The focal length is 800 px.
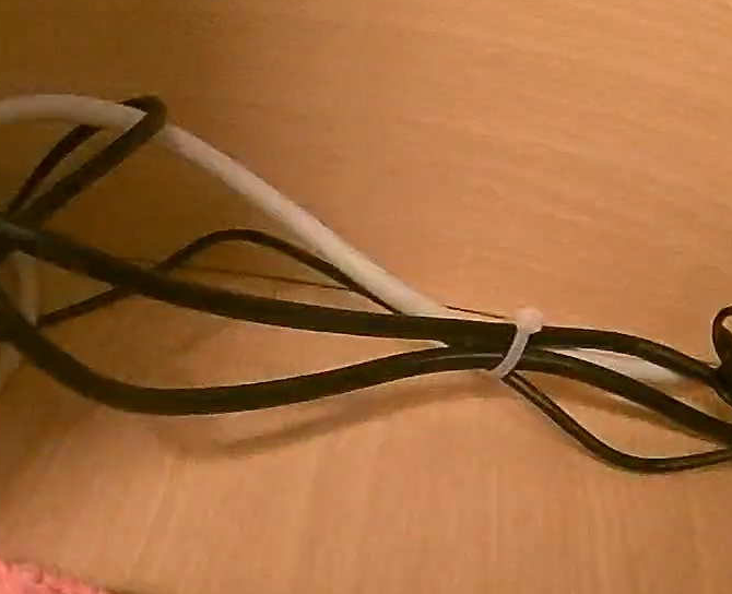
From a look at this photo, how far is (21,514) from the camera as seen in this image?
0.181m

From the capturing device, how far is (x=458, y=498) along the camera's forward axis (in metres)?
0.202

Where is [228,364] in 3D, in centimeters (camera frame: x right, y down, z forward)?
(-3.9, 1.9, 23.0)

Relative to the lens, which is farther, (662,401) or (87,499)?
(662,401)

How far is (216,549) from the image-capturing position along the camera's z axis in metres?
0.181

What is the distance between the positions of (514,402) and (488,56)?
97 millimetres

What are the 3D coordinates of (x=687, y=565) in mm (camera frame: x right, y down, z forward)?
(86, 64, 193)

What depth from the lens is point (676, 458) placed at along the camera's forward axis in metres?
0.218

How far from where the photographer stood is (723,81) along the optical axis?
210 mm

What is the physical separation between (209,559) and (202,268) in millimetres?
108

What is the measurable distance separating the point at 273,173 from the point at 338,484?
95mm

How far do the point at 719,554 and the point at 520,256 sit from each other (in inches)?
4.06

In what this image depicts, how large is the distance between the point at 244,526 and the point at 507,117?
0.433 ft

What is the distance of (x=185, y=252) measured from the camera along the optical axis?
256mm

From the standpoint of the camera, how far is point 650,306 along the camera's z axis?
9.68 inches

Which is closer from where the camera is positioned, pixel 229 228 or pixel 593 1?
pixel 593 1

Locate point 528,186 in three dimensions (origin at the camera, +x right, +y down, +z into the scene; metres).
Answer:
(0.048, -0.033, 0.235)

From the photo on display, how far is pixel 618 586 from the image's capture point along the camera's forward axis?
186mm

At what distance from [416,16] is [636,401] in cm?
12.3

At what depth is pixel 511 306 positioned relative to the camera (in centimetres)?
25.3

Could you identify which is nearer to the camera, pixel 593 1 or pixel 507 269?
pixel 593 1
